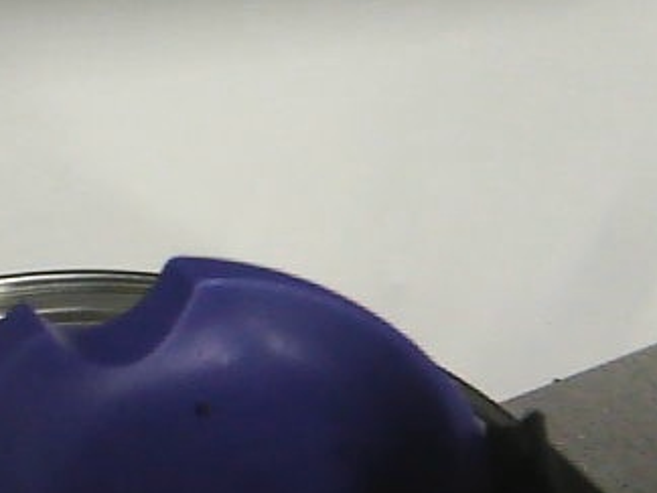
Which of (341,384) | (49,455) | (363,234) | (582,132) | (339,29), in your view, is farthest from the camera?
(582,132)

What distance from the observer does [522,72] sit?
0.448 metres

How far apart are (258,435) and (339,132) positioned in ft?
0.934

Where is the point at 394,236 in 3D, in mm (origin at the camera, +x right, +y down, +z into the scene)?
(29, -5, 448)

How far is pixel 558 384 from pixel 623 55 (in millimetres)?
196

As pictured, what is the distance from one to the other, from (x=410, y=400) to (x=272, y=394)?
17mm

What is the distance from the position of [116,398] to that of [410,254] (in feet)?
1.137

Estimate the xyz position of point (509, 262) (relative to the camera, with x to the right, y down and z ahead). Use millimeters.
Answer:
(90, 8, 508)

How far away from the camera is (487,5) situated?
41.6 cm

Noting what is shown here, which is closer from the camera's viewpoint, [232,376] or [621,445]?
[232,376]

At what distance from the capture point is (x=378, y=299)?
461mm

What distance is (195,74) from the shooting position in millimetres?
346

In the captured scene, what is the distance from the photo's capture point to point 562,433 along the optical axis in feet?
1.798

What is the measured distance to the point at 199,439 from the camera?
0.398ft

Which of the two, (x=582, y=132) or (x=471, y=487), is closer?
(x=471, y=487)

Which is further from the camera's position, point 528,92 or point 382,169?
point 528,92

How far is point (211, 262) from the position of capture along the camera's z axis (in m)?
0.137

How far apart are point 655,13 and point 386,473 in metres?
0.415

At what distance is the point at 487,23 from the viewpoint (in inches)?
16.59

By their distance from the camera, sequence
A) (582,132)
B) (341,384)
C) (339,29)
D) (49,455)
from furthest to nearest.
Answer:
(582,132) → (339,29) → (341,384) → (49,455)

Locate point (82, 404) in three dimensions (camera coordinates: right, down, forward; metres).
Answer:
(-0.029, 0.019, 0.117)

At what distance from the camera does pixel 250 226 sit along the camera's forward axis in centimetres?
39.4

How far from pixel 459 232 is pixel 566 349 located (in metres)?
0.144
